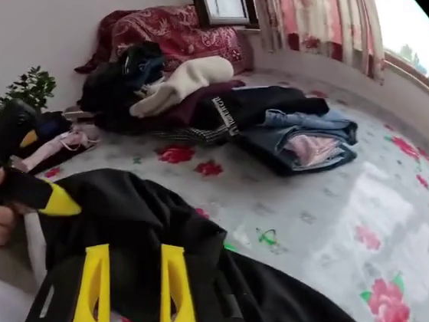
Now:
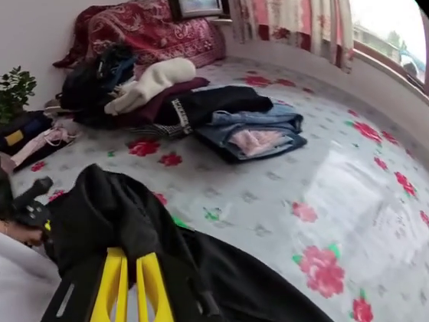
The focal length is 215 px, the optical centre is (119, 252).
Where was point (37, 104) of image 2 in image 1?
[57, 107]
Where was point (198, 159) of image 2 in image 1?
[241, 168]
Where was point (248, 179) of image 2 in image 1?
[303, 195]
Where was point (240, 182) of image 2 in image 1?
[294, 199]
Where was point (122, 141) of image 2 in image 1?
[149, 147]
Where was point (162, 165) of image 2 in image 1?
[200, 175]
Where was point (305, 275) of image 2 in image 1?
[374, 316]
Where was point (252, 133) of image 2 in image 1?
[309, 138]
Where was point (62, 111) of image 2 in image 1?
[83, 116]
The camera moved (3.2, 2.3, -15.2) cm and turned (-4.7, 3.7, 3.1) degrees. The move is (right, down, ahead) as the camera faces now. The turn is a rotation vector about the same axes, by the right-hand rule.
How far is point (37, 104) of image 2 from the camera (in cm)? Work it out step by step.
In image 1: (57, 107)
Lens distortion: too large to triangulate
Depth by eye ~ 146.9 cm
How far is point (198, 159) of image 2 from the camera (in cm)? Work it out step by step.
In image 1: (241, 168)
Lens distortion: too large to triangulate
Depth by eye ~ 71.7 cm
